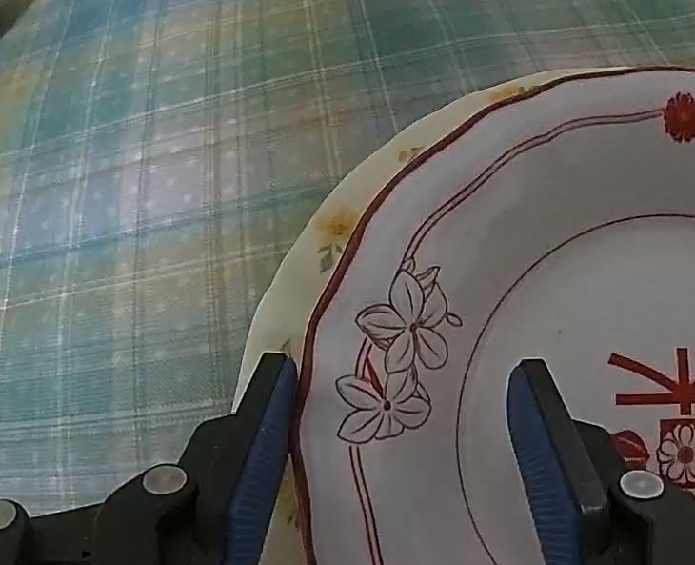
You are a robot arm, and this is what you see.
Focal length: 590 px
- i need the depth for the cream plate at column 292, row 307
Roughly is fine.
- 14 centimeters
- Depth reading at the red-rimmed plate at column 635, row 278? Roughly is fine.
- 14 centimeters
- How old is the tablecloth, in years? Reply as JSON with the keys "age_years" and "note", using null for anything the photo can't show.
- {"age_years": null, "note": "The tablecloth's age can't be told from the photo."}
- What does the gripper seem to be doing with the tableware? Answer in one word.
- Grasping
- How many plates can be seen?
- Two plates can be seen.
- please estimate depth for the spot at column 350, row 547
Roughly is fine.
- 10 centimeters
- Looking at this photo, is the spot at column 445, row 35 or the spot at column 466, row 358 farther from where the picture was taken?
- The spot at column 445, row 35
